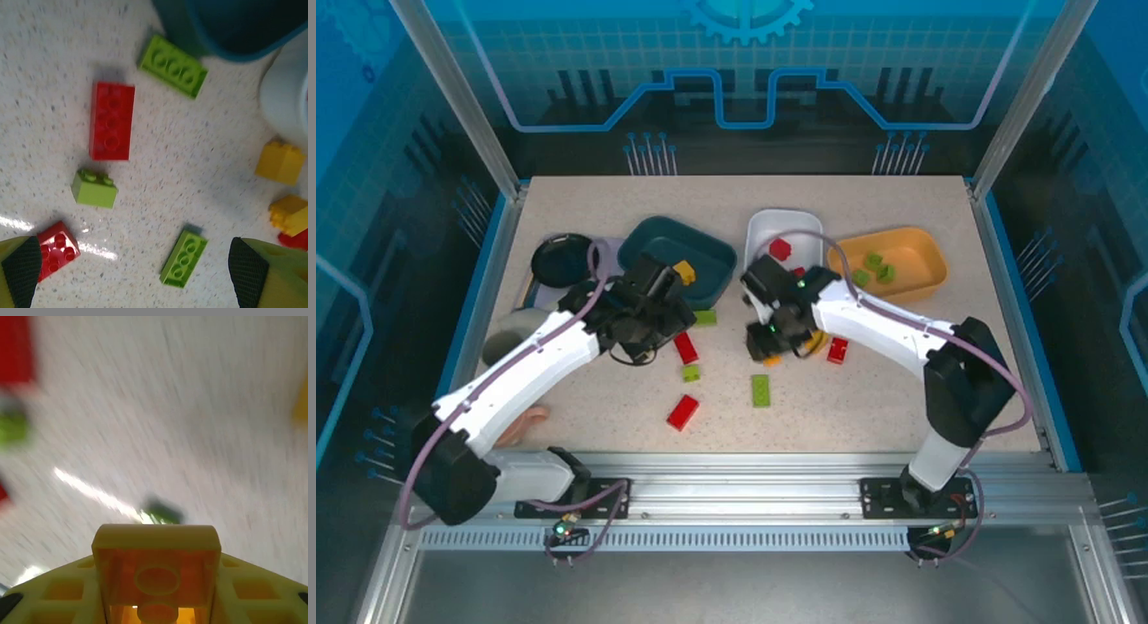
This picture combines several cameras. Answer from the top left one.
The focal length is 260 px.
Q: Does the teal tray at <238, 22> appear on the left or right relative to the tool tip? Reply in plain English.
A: The teal tray at <238, 22> is positioned to the gripper's right.
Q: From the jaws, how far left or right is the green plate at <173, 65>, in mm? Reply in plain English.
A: The left/right gap between the gripper fingers and the green plate at <173, 65> measures 34 millimeters right.
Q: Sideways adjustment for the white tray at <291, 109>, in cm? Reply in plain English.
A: The arm's lateral step to align the jaws with the white tray at <291, 109> is 14.6 centimeters right.
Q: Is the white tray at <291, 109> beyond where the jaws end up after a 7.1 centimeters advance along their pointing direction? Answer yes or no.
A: yes
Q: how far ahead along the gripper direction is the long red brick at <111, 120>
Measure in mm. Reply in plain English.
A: Measured along the approach axis, the fingertips are short of the long red brick at <111, 120> by 136 millimeters.
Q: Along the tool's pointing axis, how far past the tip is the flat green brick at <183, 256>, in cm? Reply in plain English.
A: The remaining forward travel before the fingers are even with the flat green brick at <183, 256> is 13.7 centimeters.
